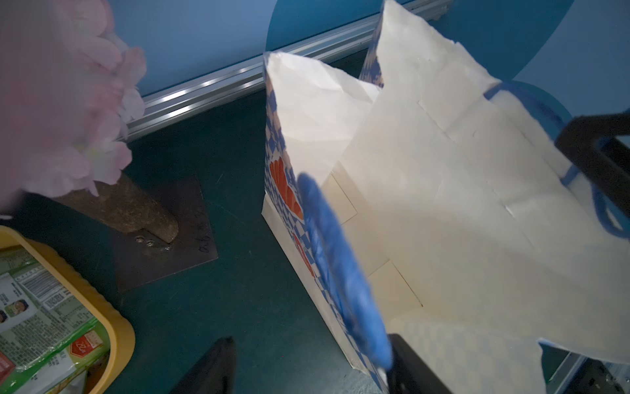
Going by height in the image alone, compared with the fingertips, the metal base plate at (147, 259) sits higher.
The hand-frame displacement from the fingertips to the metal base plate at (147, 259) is 24.2 centimetres to the left, 12.1 centimetres down and 19.9 centimetres forward.
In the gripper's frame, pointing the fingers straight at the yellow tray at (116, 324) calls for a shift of 23.3 centimetres to the left and 14.6 centimetres down.
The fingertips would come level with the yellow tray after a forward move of 11.5 centimetres.
